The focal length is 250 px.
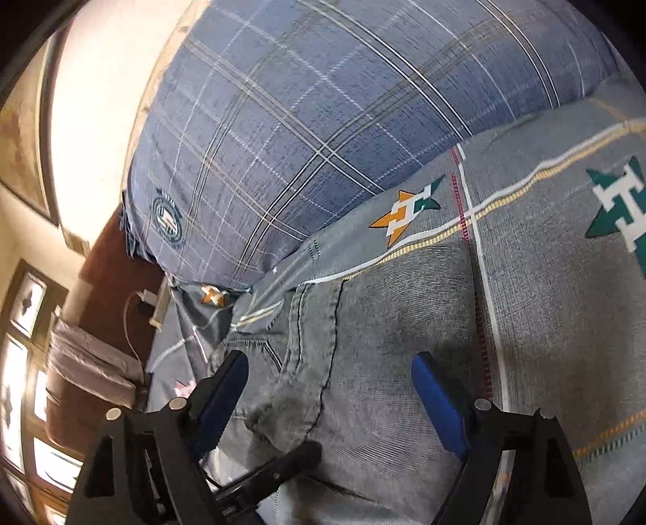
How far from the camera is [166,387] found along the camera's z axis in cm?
48.5

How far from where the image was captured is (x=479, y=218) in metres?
0.18

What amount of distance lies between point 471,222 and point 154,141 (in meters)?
0.58

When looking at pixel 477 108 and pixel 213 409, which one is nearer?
pixel 213 409

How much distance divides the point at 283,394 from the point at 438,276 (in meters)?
0.19

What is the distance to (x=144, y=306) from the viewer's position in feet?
2.12

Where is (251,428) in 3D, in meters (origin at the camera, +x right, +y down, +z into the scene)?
(-0.088, 0.170, 0.247)

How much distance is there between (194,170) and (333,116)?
0.940 ft

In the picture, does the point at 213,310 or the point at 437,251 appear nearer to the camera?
the point at 437,251

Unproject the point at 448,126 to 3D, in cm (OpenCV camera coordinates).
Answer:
(15.1, -19.5, 23.5)

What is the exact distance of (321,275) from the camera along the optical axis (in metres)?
0.34

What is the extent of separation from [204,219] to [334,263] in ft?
1.04

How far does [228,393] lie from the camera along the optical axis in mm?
88

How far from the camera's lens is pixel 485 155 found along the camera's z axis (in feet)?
0.67

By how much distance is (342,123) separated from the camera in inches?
10.71

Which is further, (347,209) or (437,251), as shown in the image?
(347,209)

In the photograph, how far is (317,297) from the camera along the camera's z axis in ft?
0.88

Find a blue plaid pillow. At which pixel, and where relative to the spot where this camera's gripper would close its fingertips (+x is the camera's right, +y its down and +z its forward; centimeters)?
(323, 121), offset (-0.5, -25.0, 14.8)
